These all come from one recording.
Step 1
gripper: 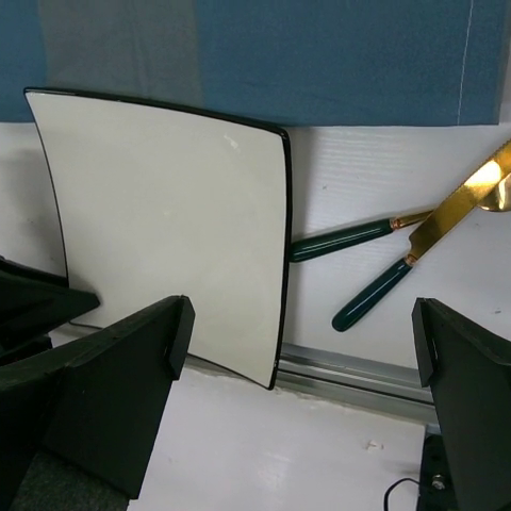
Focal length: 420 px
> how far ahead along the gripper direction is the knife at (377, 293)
Still 0.086 m.
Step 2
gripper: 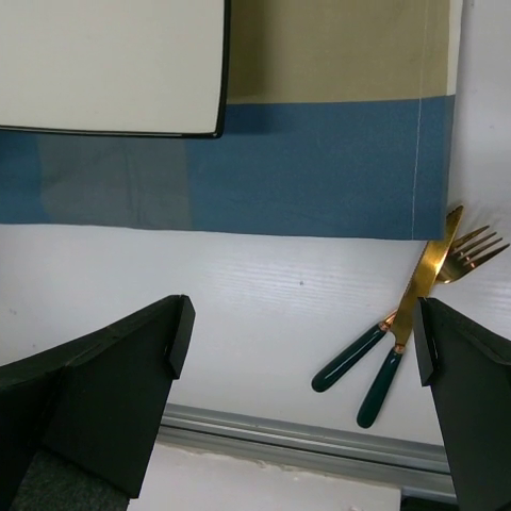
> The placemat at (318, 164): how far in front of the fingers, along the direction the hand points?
0.144 m.
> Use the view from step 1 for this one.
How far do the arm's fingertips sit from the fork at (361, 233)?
0.140 m.
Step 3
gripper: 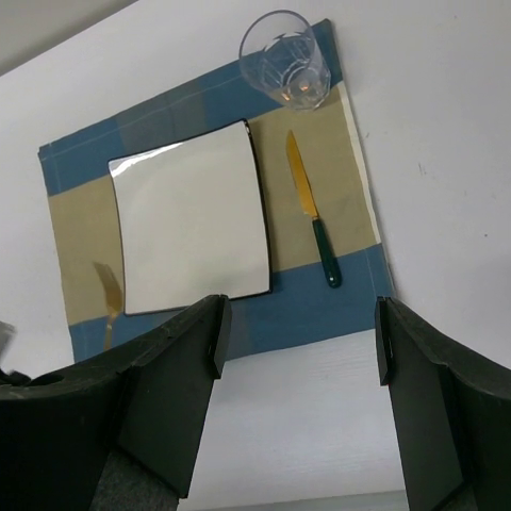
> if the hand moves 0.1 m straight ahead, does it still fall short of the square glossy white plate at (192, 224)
Yep.
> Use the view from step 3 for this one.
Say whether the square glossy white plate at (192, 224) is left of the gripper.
Yep.
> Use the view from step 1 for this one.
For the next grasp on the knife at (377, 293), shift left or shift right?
Going by the photo, right.
